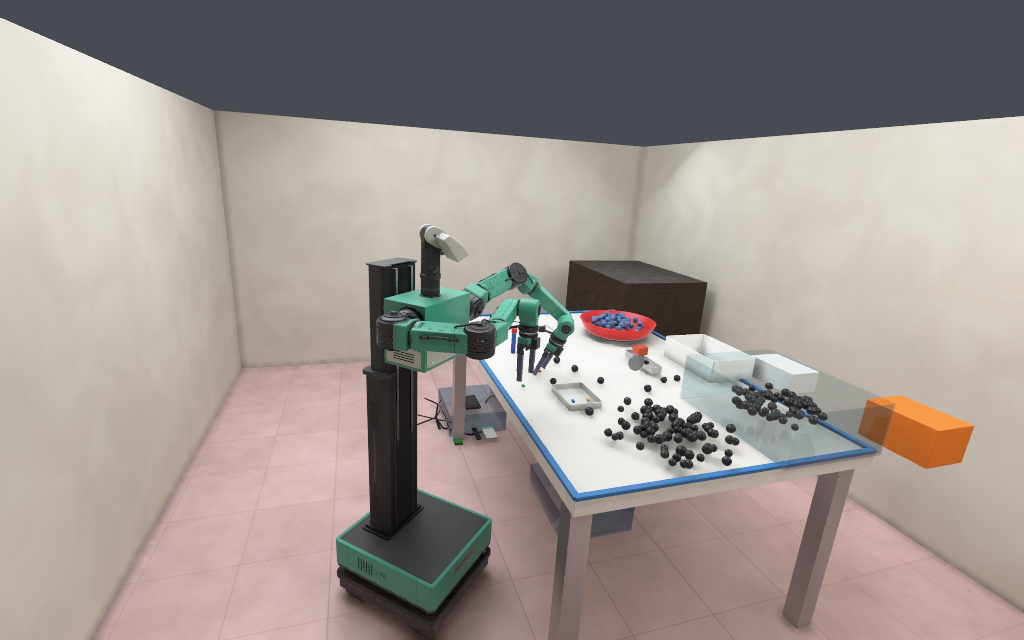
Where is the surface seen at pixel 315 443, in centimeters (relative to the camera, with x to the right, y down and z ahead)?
(-112.8, 70.9, 278.8)

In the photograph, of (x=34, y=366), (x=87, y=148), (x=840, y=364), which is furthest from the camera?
(x=840, y=364)

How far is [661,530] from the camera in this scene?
223.9 cm

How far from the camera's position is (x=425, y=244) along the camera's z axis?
1475 millimetres

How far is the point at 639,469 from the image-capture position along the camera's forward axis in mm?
1387

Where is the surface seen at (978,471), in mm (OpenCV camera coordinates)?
(1938, 629, 2018)

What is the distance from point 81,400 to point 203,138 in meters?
2.04

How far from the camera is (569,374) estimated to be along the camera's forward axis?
2.04m

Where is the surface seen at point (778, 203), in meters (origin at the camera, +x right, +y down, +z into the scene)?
(1.602, -0.700, 2.920)

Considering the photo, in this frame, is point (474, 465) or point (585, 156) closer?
point (474, 465)

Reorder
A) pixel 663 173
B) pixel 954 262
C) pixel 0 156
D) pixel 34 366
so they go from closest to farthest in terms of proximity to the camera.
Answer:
1. pixel 0 156
2. pixel 34 366
3. pixel 954 262
4. pixel 663 173

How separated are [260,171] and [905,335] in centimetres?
395.1

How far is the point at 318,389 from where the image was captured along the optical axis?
11.390 ft

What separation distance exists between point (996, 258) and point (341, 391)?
3576 millimetres

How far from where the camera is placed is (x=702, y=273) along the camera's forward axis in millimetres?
3580

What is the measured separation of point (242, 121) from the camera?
3.31m

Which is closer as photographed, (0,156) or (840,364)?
(0,156)

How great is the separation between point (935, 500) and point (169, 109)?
13.407 feet

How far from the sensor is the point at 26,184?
53.31 inches

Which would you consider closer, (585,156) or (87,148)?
(87,148)

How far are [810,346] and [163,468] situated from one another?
3.36m

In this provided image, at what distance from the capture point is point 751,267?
10.288 ft

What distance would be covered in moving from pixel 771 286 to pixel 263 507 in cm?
303.9
